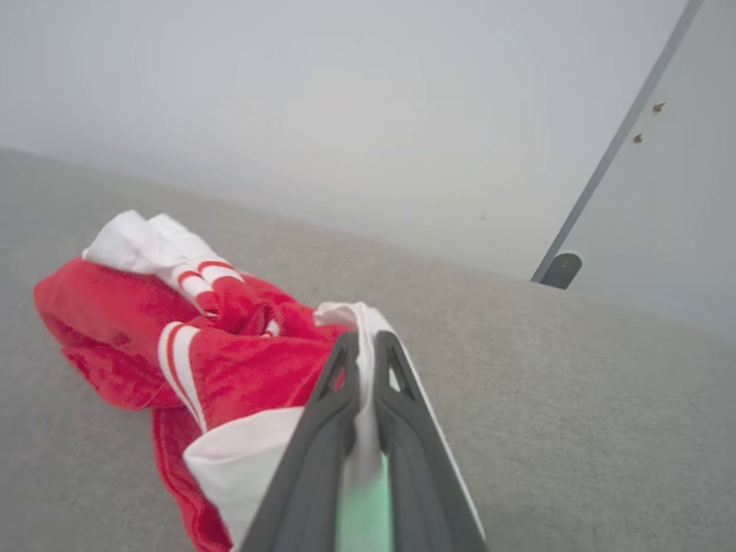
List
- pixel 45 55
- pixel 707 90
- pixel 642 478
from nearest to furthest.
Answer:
pixel 642 478, pixel 707 90, pixel 45 55

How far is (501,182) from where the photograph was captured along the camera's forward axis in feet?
1.62

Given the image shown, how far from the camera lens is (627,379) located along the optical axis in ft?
0.91

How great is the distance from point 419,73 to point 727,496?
460mm

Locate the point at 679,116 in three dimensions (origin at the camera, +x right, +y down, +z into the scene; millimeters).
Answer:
(356, -183, 437)

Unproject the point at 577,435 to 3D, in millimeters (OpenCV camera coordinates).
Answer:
(135, 102, 236)

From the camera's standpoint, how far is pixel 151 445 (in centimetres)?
19.7

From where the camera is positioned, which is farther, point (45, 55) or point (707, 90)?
point (45, 55)

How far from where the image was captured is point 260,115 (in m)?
0.52

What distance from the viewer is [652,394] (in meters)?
0.27

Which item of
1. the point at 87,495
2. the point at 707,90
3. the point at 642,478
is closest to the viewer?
the point at 87,495

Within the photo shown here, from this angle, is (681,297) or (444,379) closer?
(444,379)

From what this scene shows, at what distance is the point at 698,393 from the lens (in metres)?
0.28

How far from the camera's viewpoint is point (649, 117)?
448 mm

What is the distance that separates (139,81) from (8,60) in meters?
0.23

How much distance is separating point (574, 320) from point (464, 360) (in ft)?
0.40

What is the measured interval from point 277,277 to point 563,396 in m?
0.23

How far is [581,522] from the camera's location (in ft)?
0.64

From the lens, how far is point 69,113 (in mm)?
589

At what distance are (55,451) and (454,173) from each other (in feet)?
1.56

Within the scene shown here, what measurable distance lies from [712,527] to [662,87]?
439 millimetres

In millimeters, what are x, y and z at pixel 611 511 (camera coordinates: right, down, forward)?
(139, 134, 202)

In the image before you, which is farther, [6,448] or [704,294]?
[704,294]
